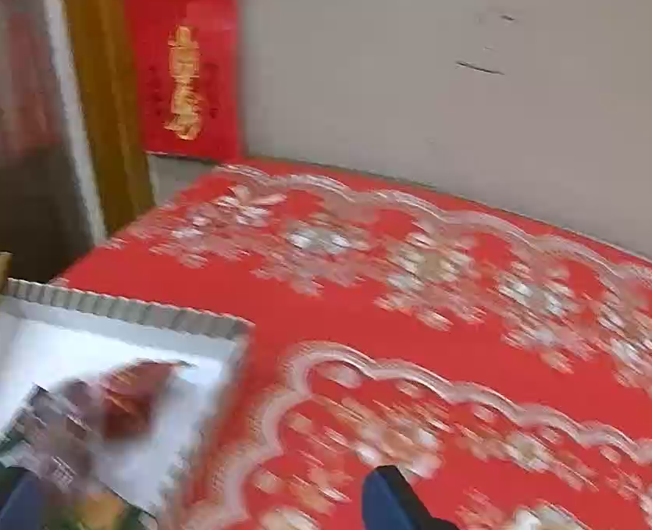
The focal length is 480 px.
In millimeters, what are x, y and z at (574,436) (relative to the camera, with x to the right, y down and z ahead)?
(171, 101, 274)

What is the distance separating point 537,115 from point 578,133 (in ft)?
0.172

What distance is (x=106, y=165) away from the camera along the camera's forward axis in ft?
2.089

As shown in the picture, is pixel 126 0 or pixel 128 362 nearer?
pixel 128 362

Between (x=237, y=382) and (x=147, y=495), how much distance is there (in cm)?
8.9

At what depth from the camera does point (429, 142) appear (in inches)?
21.98

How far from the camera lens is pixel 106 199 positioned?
2.148 ft

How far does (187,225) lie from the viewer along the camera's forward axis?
0.457 meters

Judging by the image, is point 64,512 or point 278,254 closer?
point 64,512

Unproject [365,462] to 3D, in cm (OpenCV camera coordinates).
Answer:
(2.5, 10.5, 24.6)

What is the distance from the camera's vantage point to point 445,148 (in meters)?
0.554

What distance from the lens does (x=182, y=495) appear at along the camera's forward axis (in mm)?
202

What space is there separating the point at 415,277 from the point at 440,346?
0.086 meters

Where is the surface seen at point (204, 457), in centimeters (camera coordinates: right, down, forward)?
(-6.1, 10.0, 23.0)

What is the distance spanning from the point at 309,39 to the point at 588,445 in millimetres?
502

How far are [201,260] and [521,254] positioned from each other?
313mm

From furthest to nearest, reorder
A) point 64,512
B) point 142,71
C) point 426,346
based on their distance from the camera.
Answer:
point 142,71
point 426,346
point 64,512

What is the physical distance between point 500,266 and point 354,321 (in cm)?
17.6

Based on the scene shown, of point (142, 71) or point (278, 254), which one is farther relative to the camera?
point (142, 71)

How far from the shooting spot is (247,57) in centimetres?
57.4

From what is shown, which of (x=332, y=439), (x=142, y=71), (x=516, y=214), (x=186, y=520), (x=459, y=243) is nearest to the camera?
(x=186, y=520)

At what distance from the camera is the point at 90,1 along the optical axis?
1.705 feet

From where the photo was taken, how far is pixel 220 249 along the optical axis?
422 millimetres
